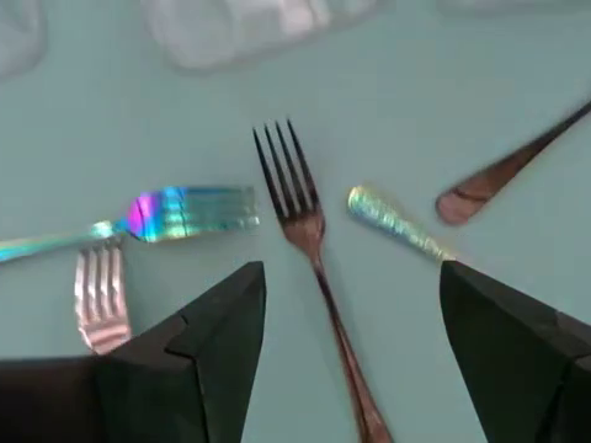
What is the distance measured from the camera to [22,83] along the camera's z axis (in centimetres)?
23.6

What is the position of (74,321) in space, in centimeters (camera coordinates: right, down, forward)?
(-11.4, 5.2, 21.6)

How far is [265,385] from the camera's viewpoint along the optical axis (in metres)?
0.21

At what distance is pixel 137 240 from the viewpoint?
218 mm

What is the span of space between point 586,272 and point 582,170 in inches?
2.23

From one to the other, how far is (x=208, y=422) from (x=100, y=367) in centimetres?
3.4

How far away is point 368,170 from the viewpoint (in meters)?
0.22

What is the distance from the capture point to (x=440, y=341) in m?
0.21

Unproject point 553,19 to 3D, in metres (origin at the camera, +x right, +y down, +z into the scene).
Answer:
(0.152, -0.119, 0.229)

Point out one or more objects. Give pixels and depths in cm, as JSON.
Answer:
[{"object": "dark fork", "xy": [317, 246], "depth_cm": 21.6}, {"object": "teal fork", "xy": [96, 234], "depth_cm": 22.0}]

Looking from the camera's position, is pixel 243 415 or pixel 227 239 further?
pixel 227 239

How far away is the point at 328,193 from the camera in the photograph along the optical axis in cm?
22.1

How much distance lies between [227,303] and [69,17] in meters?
0.24

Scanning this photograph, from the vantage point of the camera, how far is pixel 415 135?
22.3 centimetres

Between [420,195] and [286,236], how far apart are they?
0.250ft

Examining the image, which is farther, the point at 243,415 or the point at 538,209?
the point at 538,209

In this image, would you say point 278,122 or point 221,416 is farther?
point 278,122

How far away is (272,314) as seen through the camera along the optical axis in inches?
8.39
